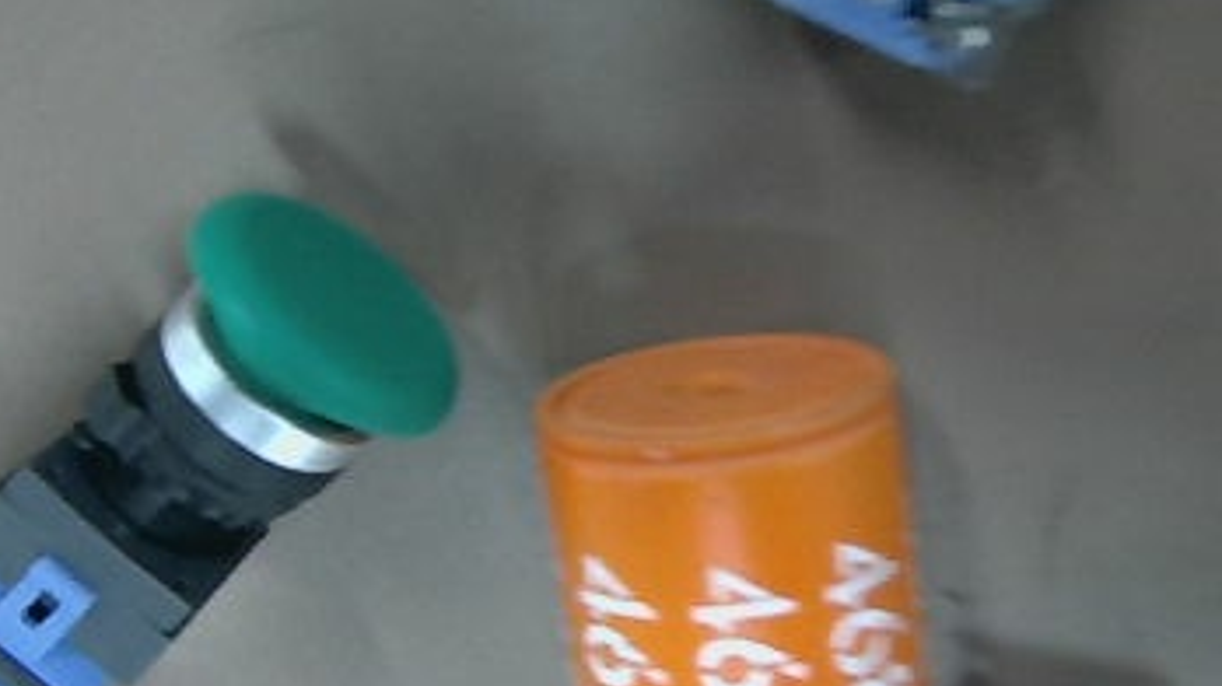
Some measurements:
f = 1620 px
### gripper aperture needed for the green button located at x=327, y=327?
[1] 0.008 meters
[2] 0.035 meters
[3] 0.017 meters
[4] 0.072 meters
2

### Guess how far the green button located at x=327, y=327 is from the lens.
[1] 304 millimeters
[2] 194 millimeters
2

